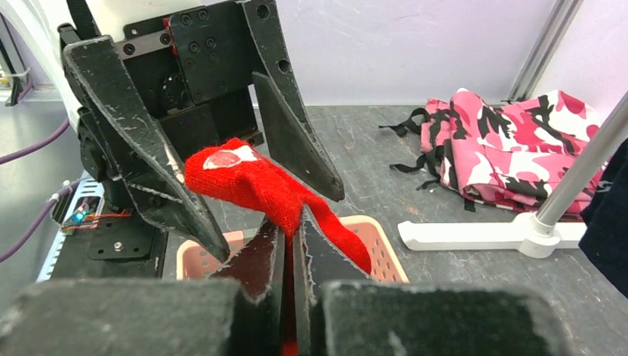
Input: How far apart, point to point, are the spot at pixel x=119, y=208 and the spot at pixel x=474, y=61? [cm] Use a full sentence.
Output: From the spot at pixel x=119, y=208 to the spot at pixel x=474, y=61 it is 73.2 centimeters.
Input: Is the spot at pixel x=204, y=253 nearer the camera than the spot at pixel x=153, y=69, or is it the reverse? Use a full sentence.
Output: Checking the spot at pixel x=204, y=253 against the spot at pixel x=153, y=69, the one with less depth is the spot at pixel x=153, y=69.
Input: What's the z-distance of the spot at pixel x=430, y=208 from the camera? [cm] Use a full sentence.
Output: The spot at pixel x=430, y=208 sits 55.4 centimeters from the camera.
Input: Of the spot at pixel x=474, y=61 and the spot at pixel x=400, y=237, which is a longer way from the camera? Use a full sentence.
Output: Of the spot at pixel x=474, y=61 and the spot at pixel x=400, y=237, the one farther from the camera is the spot at pixel x=474, y=61.
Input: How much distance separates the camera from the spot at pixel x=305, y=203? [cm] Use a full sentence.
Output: The depth at the spot at pixel x=305, y=203 is 13.0 centimeters.
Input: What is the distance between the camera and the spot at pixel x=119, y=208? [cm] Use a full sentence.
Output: Seen from the camera, the spot at pixel x=119, y=208 lies at a depth of 47.1 centimeters.
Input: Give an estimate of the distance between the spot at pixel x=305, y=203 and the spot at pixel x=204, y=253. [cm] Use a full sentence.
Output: A straight line from the spot at pixel x=305, y=203 to the spot at pixel x=204, y=253 would be 27.7 centimeters long.
